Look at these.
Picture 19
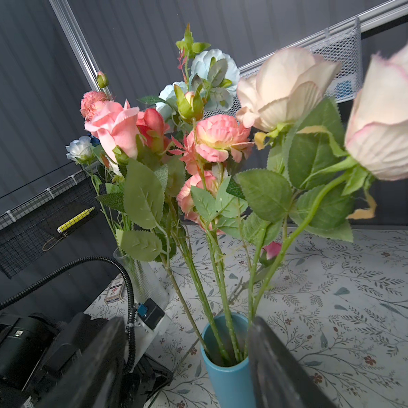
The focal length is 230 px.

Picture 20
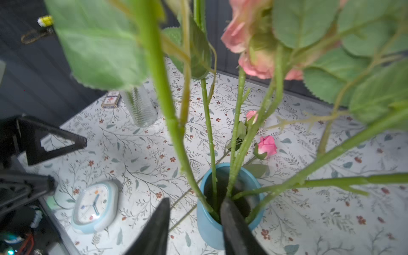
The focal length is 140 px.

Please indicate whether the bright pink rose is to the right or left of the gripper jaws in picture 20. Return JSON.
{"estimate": "right"}

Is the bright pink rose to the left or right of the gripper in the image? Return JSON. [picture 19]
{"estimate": "left"}

